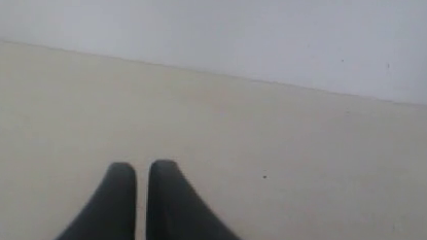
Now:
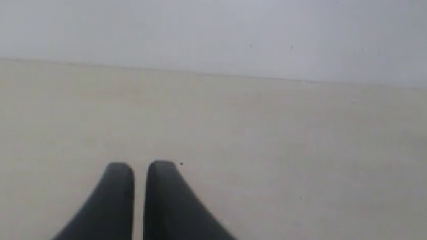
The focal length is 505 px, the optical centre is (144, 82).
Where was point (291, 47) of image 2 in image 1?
[386, 68]
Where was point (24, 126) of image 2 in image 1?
[106, 122]
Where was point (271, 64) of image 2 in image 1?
[361, 83]
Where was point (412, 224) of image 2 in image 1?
out of view
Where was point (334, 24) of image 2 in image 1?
out of view
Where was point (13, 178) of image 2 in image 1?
[96, 172]
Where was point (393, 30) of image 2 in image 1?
out of view
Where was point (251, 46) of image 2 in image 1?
[342, 63]
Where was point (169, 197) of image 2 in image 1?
on the gripper
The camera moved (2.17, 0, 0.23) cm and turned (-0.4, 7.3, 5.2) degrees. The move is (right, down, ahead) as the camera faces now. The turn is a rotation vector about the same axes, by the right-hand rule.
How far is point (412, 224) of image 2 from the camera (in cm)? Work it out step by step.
In image 1: out of view, so can't triangulate
Estimated depth: about 43.2 cm
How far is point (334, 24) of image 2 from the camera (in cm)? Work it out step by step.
In image 1: out of view, so can't triangulate
Estimated depth: about 64.3 cm
